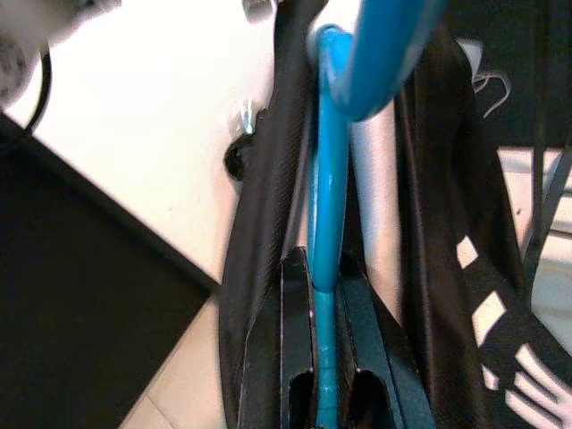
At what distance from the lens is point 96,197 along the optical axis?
0.822 m

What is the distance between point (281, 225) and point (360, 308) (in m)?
0.033

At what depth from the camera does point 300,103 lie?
0.323ft

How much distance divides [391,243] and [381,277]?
1.0 centimetres

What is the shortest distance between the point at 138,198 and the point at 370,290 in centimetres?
86.9

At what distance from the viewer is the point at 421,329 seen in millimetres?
94

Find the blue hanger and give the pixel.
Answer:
(327, 214)

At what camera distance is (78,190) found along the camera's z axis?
81.1 cm

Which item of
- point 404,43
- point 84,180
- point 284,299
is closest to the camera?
point 404,43

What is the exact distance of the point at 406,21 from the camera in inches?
2.16

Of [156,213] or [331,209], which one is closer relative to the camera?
[331,209]

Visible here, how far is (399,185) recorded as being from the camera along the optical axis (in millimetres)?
100

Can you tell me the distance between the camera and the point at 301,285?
0.081 m

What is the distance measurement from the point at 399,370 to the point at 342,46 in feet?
0.216

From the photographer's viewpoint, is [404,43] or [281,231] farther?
[281,231]

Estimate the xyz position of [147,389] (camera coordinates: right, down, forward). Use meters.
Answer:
(-0.395, 0.523, 1.025)

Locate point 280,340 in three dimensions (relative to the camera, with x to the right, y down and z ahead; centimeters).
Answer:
(-0.1, 2.6, 7.2)

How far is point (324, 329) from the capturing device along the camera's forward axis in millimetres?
72
